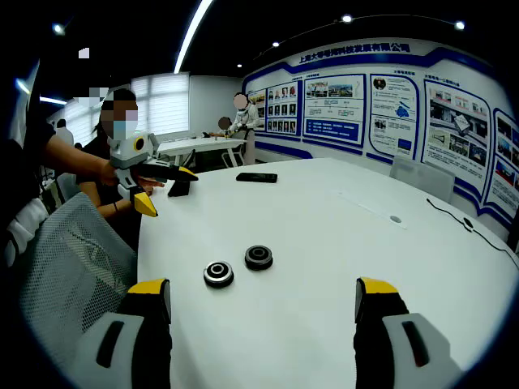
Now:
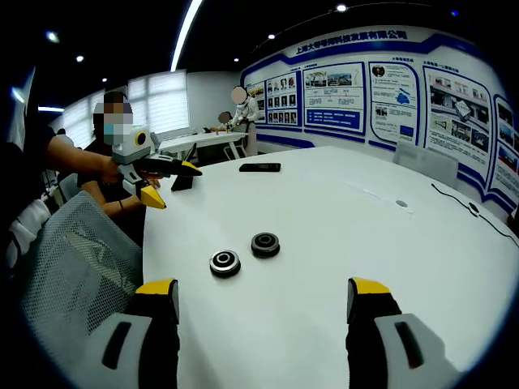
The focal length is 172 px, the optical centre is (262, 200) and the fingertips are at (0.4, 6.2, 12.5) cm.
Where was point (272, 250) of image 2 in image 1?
[266, 263]
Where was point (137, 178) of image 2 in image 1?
[132, 184]
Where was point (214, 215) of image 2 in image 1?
[209, 224]
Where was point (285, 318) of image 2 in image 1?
[277, 329]
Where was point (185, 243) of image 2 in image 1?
[179, 251]
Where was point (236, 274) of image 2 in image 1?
[230, 285]
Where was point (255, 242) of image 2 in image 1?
[248, 255]
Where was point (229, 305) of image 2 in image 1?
[222, 315]
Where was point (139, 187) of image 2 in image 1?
[133, 193]
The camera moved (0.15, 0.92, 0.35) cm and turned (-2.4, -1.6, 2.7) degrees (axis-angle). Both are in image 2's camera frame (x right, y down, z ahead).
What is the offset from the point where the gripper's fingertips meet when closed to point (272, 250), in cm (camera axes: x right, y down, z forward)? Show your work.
In image 1: (266, 263)
Lens distortion: small
Corrected for the turn = (266, 263) rotated by (2.4, 1.6, -2.7) degrees = (273, 255)
Disparity in y = 255 − 250 = 5 px, too small to triangulate
Depth by eye ≈ 24.6 cm
Right of the camera ≈ 1.5 cm
Down from the camera ≈ 7.4 cm
From the fingertips = (right, down, depth) − fingertips = (1.5, 7.4, 24.6) − (0.4, 6.2, 12.5) = (1.1, 1.2, 12.1) cm
Is that point where the fingertips would close? no
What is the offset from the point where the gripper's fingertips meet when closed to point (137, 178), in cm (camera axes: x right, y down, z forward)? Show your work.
In image 1: (132, 184)
Lens distortion: too large to triangulate
Depth by eye ≈ 23.2 cm
Right of the camera ≈ -21.2 cm
Down from the camera ≈ -3.7 cm
From the fingertips = (right, down, depth) − fingertips = (-21.2, -3.7, 23.2) − (0.4, 6.2, 12.5) = (-21.6, -9.9, 10.7) cm
Is that point where the fingertips would close? no
